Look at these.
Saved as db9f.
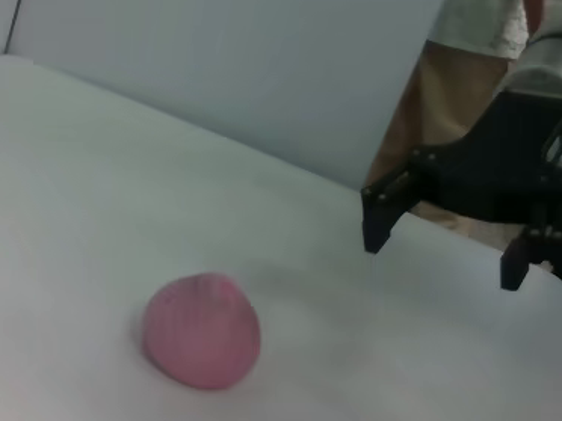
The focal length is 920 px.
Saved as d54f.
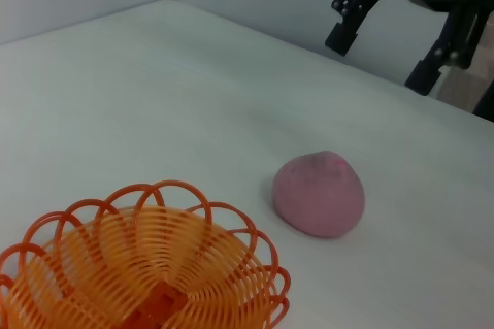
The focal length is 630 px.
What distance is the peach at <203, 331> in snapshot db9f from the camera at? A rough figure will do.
19 inches

